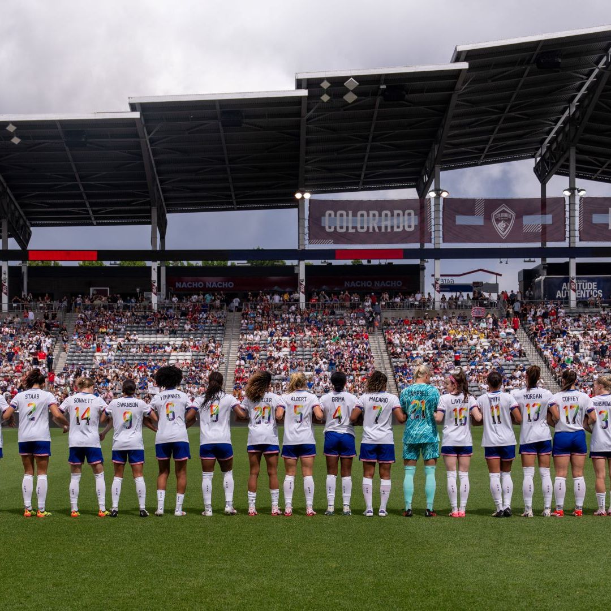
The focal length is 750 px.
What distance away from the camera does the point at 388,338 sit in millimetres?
40844

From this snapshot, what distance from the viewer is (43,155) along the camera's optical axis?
41531 millimetres

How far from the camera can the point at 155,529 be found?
29.7 ft

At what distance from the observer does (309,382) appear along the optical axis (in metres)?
36.2

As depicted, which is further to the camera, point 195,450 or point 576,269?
point 576,269

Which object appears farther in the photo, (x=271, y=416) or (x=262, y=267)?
(x=262, y=267)

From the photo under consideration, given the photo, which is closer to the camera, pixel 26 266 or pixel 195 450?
pixel 195 450

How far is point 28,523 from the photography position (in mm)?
9594

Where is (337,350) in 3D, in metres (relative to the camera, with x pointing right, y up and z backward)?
(1.68, -2.37, -39.53)

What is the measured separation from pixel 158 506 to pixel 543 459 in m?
5.24

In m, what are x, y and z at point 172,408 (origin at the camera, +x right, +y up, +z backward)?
(-1.78, -1.39, -10.08)

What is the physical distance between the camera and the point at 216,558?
7516mm

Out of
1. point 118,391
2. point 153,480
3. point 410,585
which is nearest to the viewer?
point 410,585

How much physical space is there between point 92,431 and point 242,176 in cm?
3599

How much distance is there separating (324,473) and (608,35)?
93.9 feet

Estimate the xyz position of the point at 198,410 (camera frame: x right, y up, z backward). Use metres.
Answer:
(-1.45, -1.43, -10.22)

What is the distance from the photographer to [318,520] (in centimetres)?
959

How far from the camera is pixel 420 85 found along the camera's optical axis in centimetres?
3656

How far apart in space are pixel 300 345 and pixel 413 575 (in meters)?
33.3

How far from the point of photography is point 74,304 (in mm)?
45500

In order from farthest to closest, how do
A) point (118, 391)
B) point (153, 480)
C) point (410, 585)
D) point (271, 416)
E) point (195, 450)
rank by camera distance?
point (118, 391) → point (195, 450) → point (153, 480) → point (271, 416) → point (410, 585)

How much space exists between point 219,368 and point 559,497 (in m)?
30.0

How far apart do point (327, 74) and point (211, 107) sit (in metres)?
6.16
